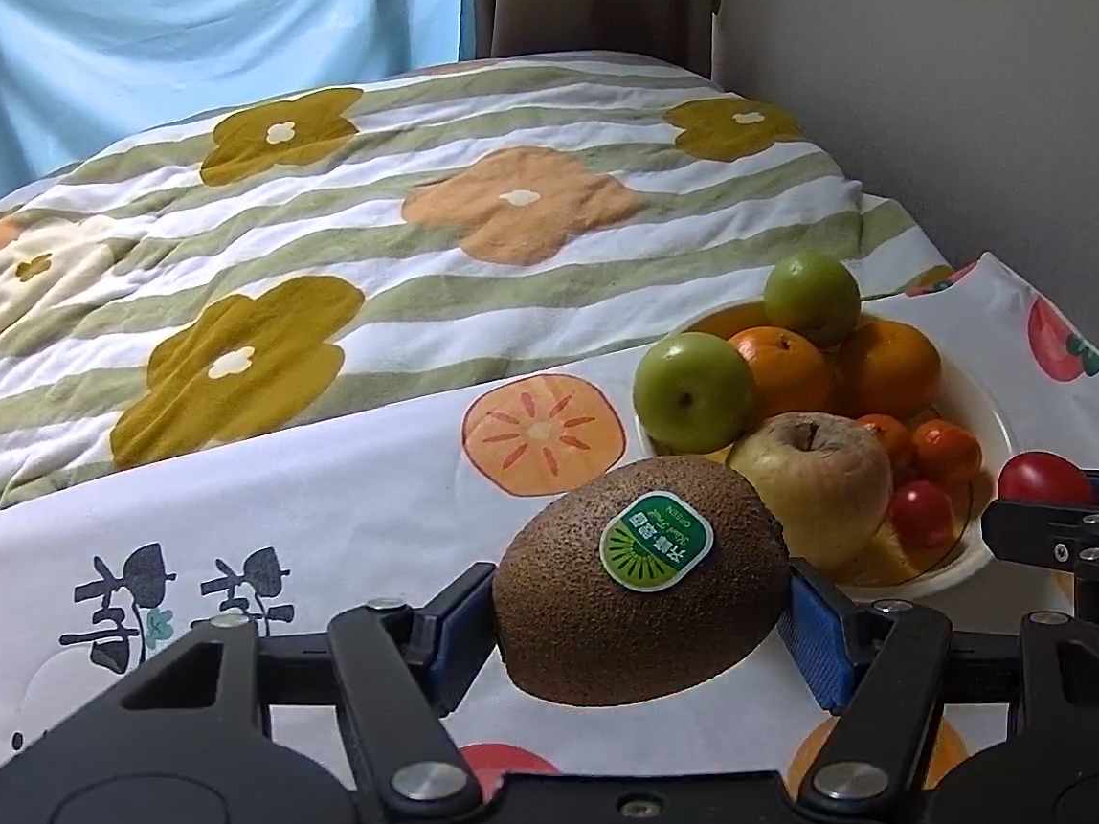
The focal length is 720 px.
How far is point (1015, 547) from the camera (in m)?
0.181
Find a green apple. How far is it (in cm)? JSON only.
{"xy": [692, 387], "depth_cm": 29.7}
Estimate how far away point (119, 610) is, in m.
0.263
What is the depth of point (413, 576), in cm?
30.0
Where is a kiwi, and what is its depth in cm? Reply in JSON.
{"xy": [581, 637], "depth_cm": 12.2}
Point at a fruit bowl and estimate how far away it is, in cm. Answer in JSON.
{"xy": [958, 383], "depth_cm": 37.4}
